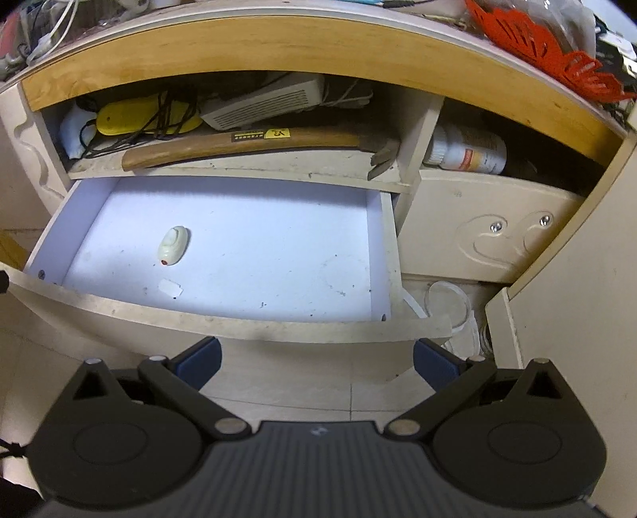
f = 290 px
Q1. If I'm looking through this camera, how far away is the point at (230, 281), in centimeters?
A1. 31.7 cm.

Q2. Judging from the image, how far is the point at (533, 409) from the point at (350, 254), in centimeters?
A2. 30.4 cm.

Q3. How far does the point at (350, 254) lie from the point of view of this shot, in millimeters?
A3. 351 mm.

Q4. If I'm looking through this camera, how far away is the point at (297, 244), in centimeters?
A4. 35.3 cm.

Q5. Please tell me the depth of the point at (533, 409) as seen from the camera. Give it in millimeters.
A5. 51 mm.

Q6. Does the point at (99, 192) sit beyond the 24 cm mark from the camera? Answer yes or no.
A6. Yes.

